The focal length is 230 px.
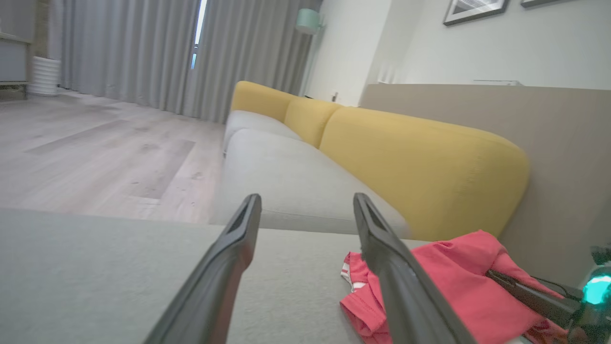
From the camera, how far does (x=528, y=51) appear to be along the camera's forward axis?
1.044 meters

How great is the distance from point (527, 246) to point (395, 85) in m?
1.152

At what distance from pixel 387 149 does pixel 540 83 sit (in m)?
0.766

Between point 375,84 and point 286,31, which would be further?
point 286,31

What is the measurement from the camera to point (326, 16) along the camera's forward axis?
9.838 feet

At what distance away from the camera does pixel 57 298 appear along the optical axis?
0.185 m

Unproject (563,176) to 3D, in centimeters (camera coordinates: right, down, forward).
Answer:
(79.0, -1.9, 67.0)

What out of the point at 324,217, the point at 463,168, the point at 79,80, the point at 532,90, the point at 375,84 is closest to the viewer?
the point at 324,217

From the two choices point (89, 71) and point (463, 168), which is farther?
point (89, 71)

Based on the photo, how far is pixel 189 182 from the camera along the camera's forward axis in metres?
1.323

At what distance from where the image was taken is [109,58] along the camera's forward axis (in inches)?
108.41

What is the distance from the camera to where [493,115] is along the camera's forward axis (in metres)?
0.902

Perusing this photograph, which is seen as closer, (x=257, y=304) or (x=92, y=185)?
(x=257, y=304)

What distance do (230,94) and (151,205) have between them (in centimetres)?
269.5

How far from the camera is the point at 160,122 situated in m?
2.437

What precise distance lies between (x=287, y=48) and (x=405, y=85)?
8.106ft

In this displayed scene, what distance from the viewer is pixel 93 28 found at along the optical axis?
260.0cm

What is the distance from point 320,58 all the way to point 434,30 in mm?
1587

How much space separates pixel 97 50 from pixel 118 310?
3830 millimetres

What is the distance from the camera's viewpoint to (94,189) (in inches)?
38.90

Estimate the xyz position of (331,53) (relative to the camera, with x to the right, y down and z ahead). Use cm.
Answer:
(30.0, -143.6, 257.5)

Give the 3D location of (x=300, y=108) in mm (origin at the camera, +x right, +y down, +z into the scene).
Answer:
(-39, -700, 2219)

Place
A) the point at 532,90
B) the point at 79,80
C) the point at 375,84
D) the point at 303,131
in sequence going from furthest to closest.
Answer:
the point at 79,80 > the point at 303,131 > the point at 375,84 > the point at 532,90
